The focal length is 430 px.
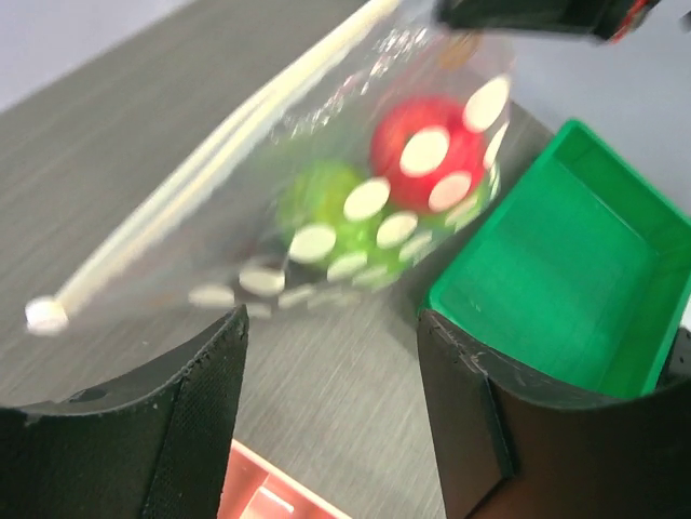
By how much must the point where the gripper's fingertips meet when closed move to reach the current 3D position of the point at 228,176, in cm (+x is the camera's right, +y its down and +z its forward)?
(-4.9, -5.6, 3.8)

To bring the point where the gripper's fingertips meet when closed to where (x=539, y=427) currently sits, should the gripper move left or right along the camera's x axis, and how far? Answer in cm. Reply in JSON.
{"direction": "right", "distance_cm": 3.1}

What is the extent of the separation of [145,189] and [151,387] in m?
0.40

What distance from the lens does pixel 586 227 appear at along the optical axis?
1.906 ft

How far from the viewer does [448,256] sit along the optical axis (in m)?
0.50

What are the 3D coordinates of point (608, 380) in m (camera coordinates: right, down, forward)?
(0.305, 0.137, 0.488)

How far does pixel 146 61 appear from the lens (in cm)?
48.0

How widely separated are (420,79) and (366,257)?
0.12 m

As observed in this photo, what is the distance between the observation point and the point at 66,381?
1.148 feet

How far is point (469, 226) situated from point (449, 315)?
12.3 centimetres

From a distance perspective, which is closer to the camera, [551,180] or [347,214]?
[347,214]

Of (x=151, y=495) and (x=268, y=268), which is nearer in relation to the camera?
(x=151, y=495)

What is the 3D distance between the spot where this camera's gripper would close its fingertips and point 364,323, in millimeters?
298

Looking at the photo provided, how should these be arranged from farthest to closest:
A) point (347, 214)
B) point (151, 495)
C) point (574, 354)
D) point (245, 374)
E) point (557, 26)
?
point (574, 354), point (245, 374), point (347, 214), point (557, 26), point (151, 495)

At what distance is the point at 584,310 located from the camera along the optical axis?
52.8cm

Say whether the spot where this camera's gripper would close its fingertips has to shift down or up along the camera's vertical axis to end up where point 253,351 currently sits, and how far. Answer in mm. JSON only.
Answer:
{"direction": "down", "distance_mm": 67}

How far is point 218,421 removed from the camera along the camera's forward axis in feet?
0.36

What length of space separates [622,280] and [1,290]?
69.7cm

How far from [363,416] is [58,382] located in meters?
0.27

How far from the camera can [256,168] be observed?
0.638 feet

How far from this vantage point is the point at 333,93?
7.10 inches

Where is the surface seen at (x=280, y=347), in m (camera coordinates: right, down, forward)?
(-0.064, 0.083, 0.410)

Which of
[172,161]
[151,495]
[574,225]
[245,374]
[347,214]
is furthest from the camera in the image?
[574,225]

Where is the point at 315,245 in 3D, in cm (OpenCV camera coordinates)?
(-1.8, -0.9, 25.6)

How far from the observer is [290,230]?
0.24 metres

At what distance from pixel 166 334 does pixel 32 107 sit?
27.3cm

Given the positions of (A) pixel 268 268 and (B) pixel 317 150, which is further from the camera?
(A) pixel 268 268
